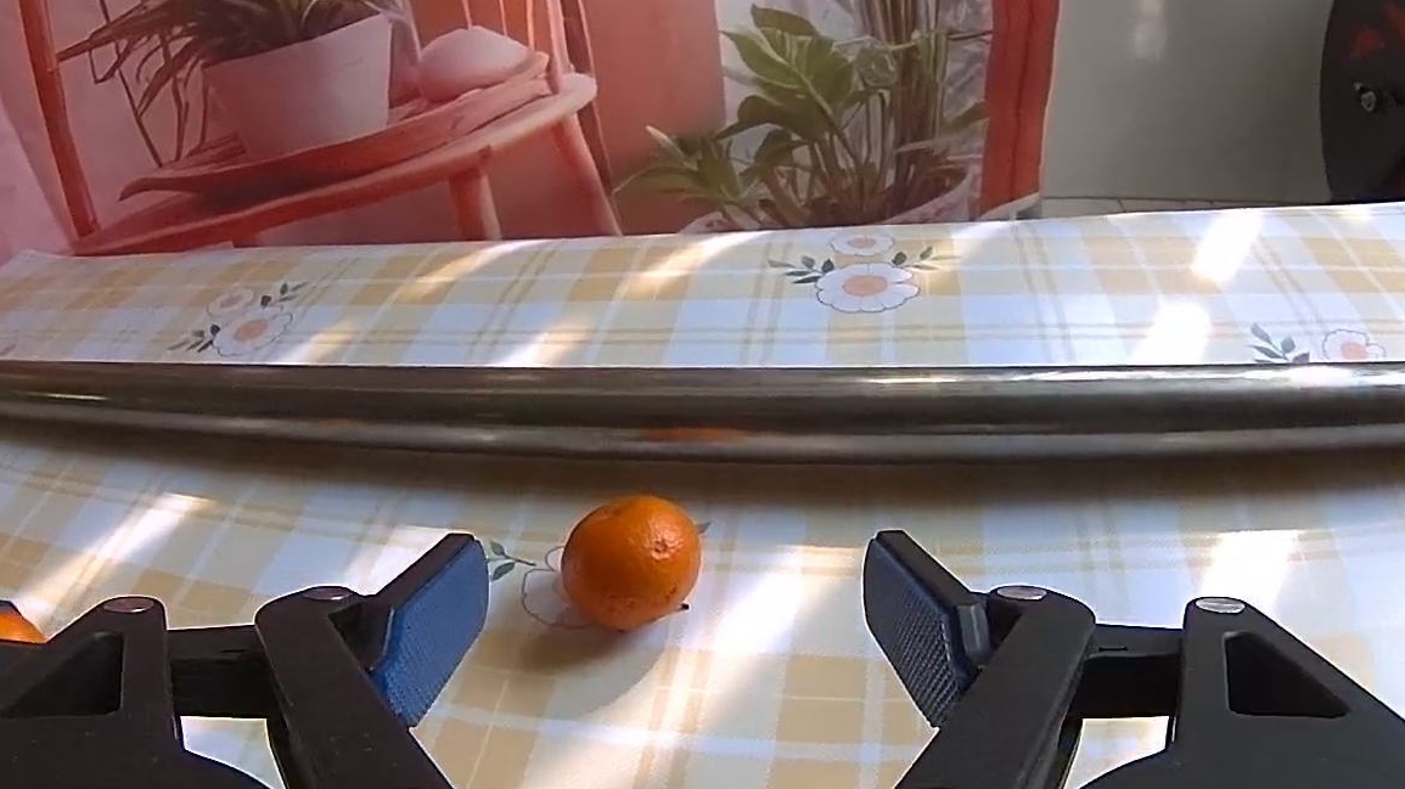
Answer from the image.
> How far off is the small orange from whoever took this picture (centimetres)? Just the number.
21.2
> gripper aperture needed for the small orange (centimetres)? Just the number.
3.5
